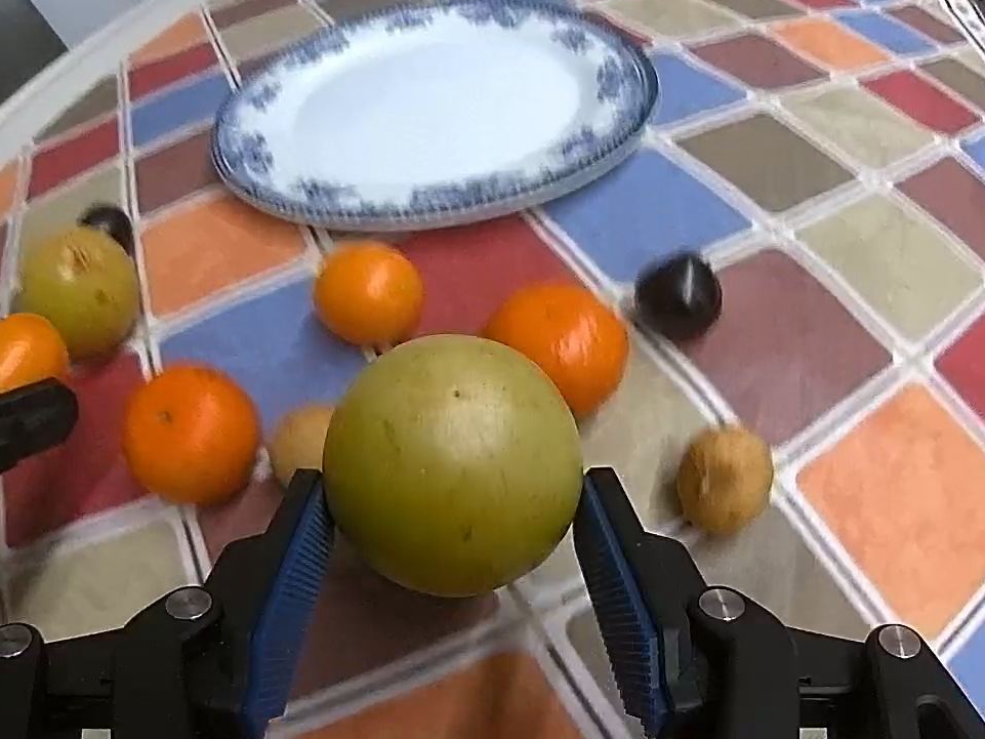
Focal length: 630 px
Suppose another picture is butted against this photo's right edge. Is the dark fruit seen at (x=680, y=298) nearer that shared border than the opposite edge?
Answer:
yes
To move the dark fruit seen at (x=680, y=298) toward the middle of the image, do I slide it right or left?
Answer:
left
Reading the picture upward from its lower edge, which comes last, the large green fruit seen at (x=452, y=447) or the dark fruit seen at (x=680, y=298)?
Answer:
the dark fruit
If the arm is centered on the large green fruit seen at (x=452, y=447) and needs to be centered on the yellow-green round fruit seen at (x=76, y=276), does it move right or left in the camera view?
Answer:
left
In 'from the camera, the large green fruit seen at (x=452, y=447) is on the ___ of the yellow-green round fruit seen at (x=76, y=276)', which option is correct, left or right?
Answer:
right
